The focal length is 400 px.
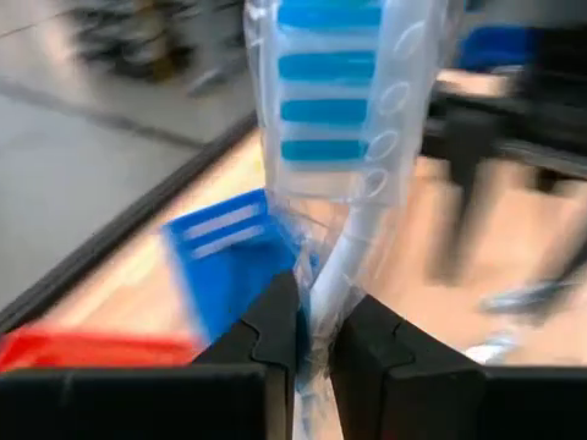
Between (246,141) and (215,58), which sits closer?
(246,141)

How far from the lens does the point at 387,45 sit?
7.0 centimetres

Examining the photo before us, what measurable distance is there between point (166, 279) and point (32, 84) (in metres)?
3.436

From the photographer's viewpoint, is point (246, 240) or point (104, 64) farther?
point (104, 64)

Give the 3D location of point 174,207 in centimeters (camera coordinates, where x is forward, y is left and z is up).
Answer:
(47.8, 14.6, 1.6)

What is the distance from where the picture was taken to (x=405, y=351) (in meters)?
0.064

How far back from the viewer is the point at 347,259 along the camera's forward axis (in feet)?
0.265

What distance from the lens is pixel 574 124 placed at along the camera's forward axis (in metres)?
0.189

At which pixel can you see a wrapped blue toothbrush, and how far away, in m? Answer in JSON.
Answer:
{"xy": [350, 122], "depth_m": 0.076}

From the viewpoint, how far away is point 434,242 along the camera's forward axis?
1.345ft

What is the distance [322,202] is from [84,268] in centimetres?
39.2

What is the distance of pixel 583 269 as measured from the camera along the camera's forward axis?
17.1cm

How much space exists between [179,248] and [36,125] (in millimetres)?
2761

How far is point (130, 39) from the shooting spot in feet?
8.945

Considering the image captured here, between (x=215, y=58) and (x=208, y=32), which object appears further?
(x=208, y=32)

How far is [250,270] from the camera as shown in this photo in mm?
392

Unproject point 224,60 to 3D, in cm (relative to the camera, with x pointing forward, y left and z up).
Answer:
(289.0, 51.1, 117.2)

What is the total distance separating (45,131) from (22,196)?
69.8 cm
